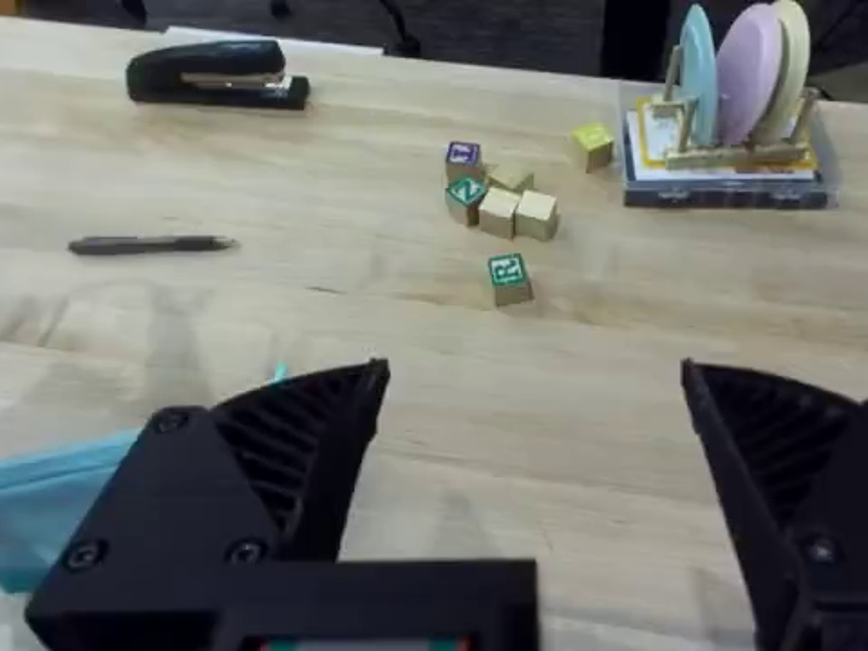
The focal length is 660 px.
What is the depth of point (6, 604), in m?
0.435
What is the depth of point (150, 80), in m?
0.681
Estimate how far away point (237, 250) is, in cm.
59.3
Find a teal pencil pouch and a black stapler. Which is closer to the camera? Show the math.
Teal pencil pouch: at (17, 503), depth ≈ 39.3 cm
Black stapler: at (225, 73), depth ≈ 67.1 cm
Compare the depths: 39.3 < 67.1
Closer to the camera: teal pencil pouch
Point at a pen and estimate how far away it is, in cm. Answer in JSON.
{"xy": [178, 243], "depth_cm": 59.1}
